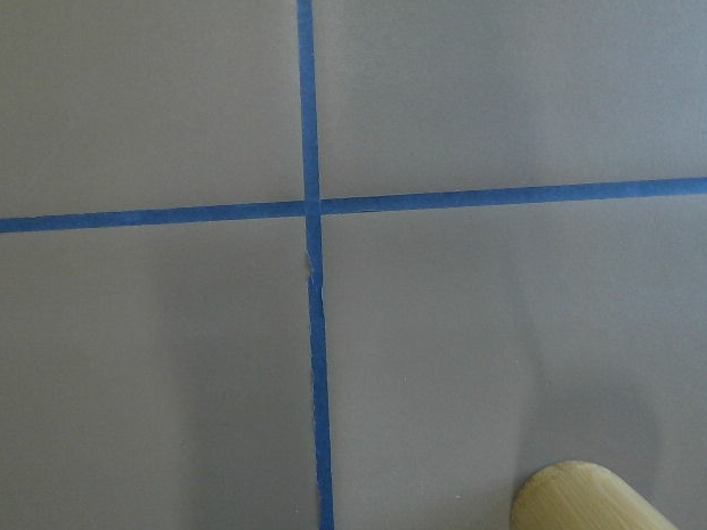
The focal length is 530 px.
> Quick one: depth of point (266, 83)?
The distance from the camera to point (266, 83) is 346 mm.
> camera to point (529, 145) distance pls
The distance between the lens and point (529, 145) is 336 mm.
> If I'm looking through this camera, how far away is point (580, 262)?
In this image, the depth of point (580, 262) is roughly 333 mm.
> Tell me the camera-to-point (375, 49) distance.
The range from the camera to point (375, 49) is 342 mm.
